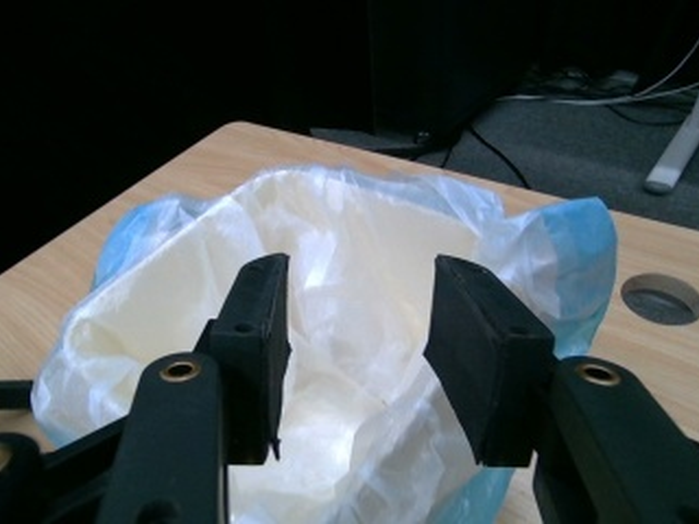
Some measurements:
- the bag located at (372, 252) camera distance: 261 millimetres
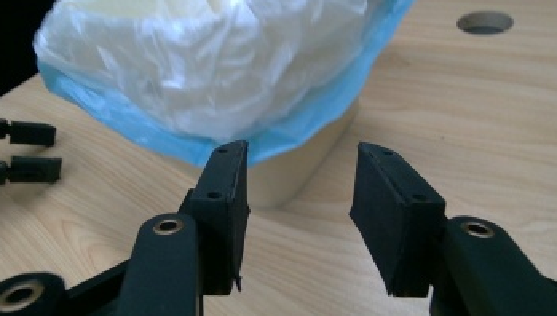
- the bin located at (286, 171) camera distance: 233 millimetres
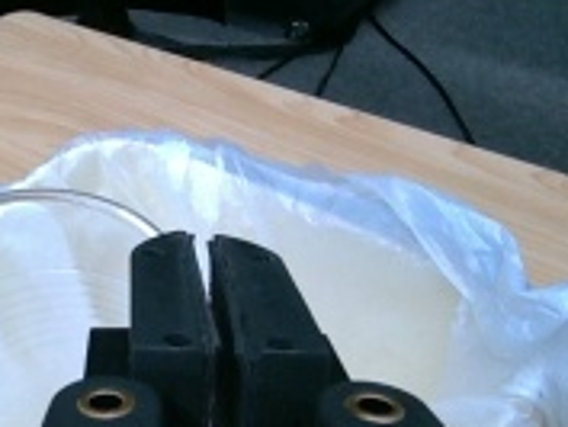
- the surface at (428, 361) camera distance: 196 millimetres
